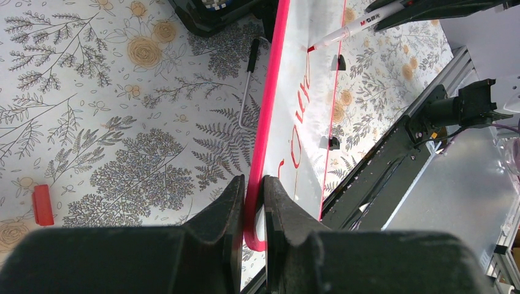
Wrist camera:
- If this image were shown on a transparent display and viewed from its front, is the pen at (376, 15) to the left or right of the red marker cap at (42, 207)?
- Right.
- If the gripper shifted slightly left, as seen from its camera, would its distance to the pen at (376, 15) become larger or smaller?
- Larger.
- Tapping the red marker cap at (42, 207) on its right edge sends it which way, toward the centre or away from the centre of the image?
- Away from the centre.
